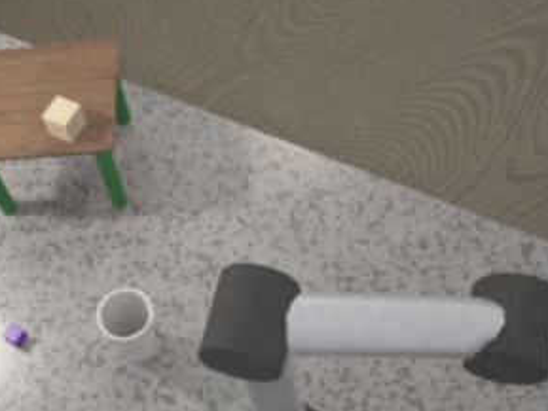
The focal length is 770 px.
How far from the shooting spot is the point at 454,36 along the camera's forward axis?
2376 mm

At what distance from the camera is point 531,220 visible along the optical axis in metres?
2.064

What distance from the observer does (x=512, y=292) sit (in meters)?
0.678

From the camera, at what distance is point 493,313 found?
2.193 feet

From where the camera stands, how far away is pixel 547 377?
674mm

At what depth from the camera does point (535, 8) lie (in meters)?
2.419
